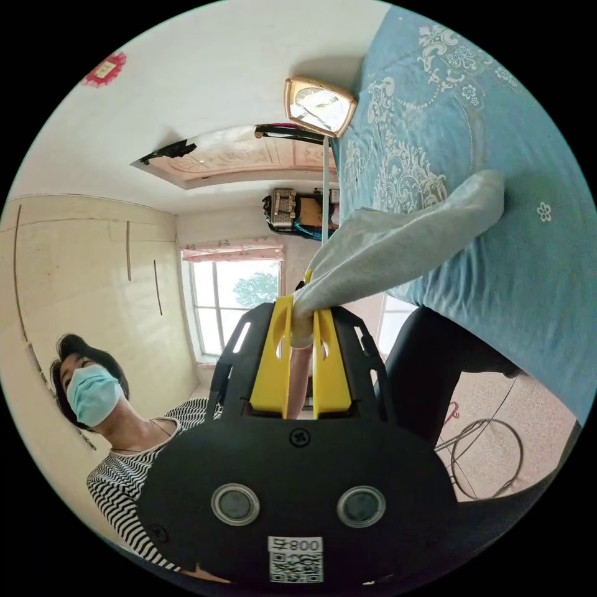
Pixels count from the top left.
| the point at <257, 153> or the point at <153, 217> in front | The point at <257, 153> |
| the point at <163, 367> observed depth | 2.85 metres |
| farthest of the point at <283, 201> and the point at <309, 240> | The point at <309, 240> |
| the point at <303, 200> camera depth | 2.26 metres |
